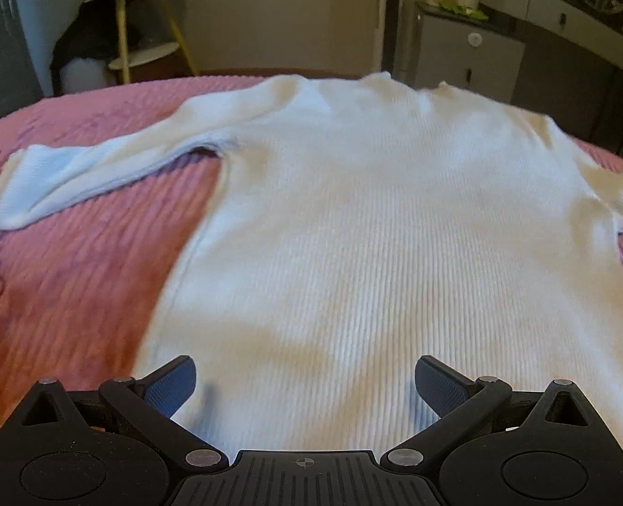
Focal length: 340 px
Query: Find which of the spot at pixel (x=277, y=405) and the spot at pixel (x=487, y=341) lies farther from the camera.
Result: spot at pixel (x=487, y=341)
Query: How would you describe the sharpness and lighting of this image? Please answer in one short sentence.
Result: The image is somewhat soft, with dim, uneven indoor lighting and a darker background.
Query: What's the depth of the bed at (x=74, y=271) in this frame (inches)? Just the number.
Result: 8.6
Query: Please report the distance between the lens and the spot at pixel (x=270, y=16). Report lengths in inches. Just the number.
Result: 55.5
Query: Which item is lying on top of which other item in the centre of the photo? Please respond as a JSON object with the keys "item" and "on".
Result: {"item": "white long-sleeved garment", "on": "pink bedspread"}
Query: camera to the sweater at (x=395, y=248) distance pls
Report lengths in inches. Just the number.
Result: 9.6
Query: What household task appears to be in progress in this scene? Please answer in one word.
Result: Folding
